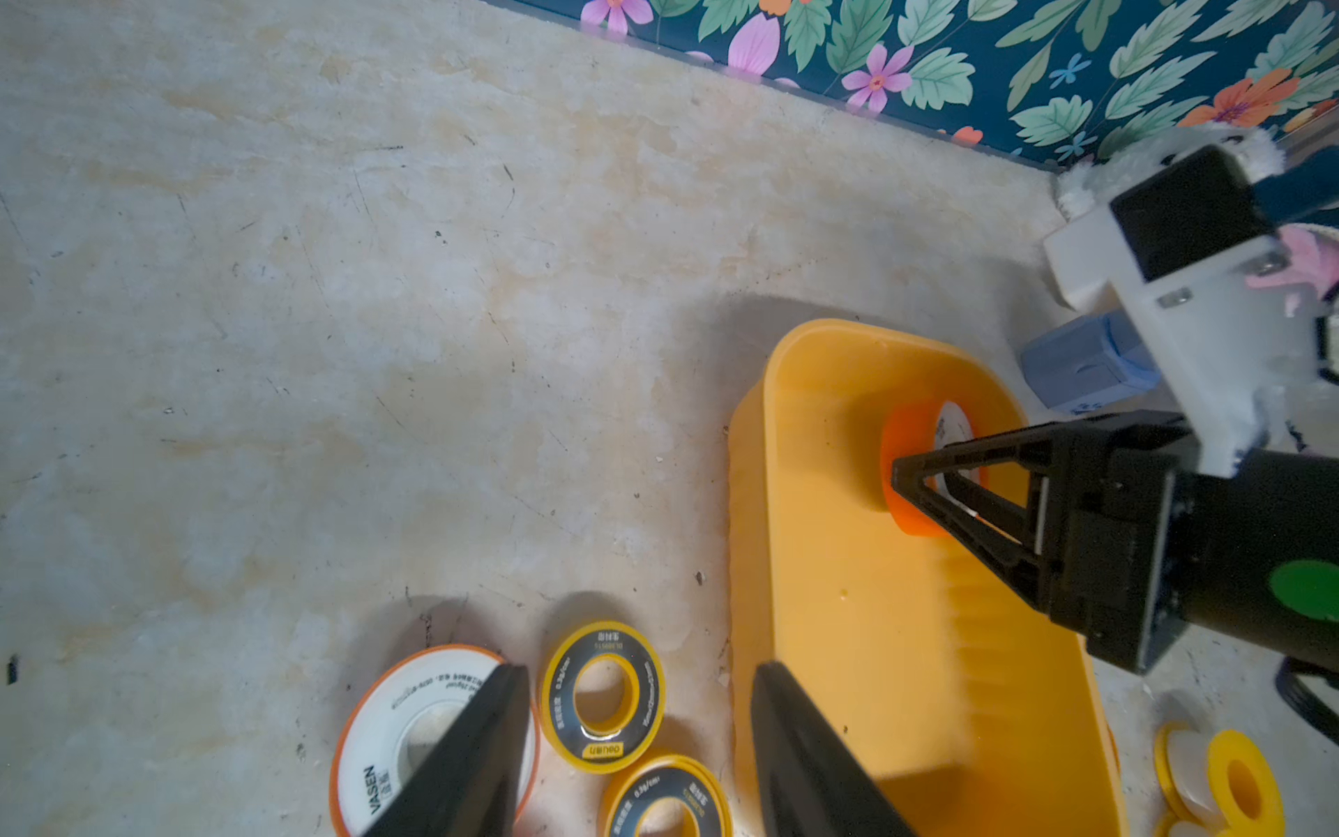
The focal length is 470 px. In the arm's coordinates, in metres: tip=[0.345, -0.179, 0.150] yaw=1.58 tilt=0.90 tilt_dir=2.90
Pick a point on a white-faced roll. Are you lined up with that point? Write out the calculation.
White-faced roll: at (405, 724)
Spot straight below the gripper: (565, 654)
Offset right in the picture ≈ -0.062 m
Offset up in the picture ≈ -0.022 m
Picture right, in the arm's axes = (cos(yaw), sin(yaw)) = (cos(1.58), sin(1.58)) = (-0.009, 1.000)
Picture up, in the arm's axes = (-sin(yaw), cos(yaw)) = (-1.000, -0.009)
Move = offset right · picture right + offset up · picture up = -0.062 · (-0.009, 1.000) + (-0.022) · (-1.000, -0.009) = (0.023, -0.062) m
Goal = tip + move = (0.345, -0.179) + (0.023, -0.062) = (0.368, -0.241) m
Length of the move = √(0.023² + (-0.062)²) = 0.066 m
Lined up (within 0.02 m)? 0.066 ≥ 0.02, so no
